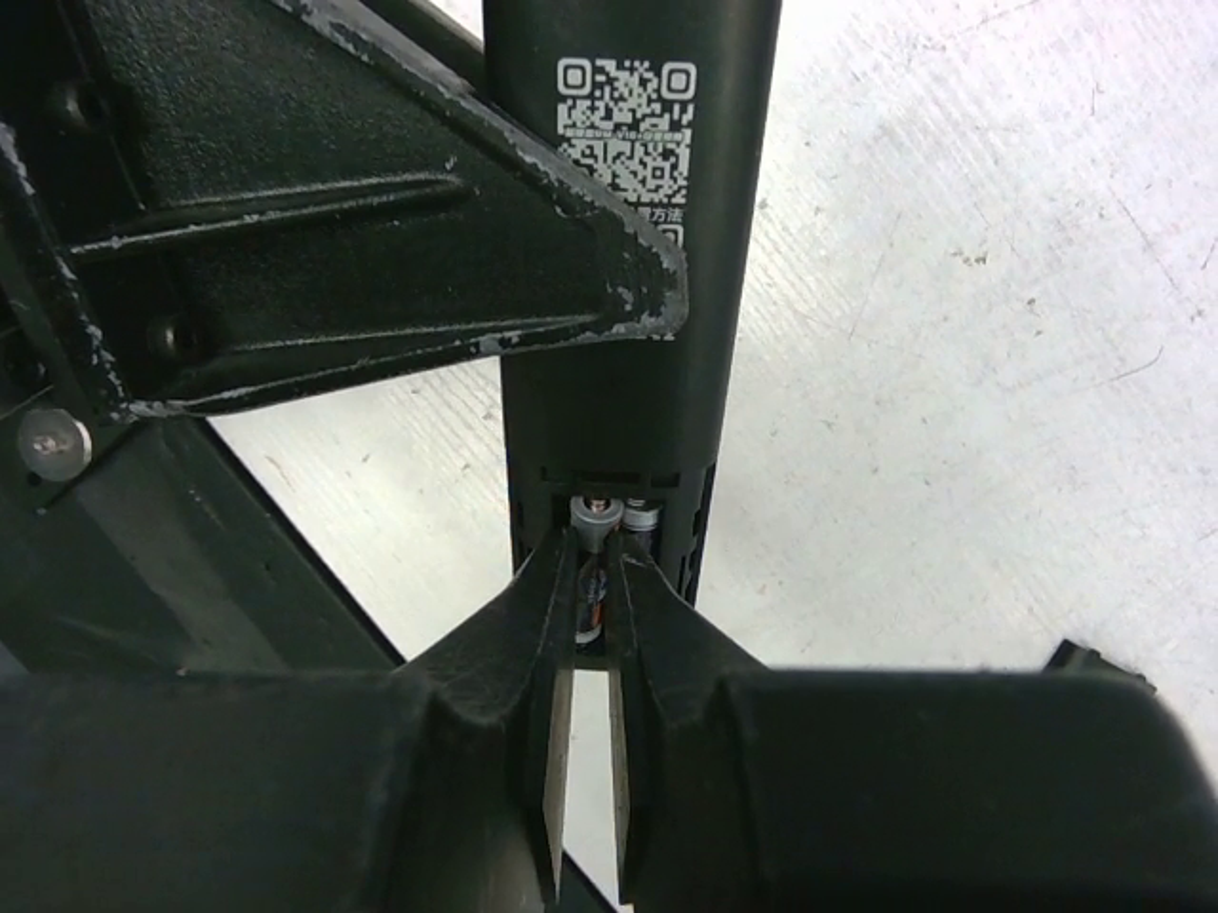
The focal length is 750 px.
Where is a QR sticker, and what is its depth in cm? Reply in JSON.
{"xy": [623, 109], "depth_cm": 10.1}
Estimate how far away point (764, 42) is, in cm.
10.1
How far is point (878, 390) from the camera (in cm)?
27.3
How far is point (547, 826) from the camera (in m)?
0.071
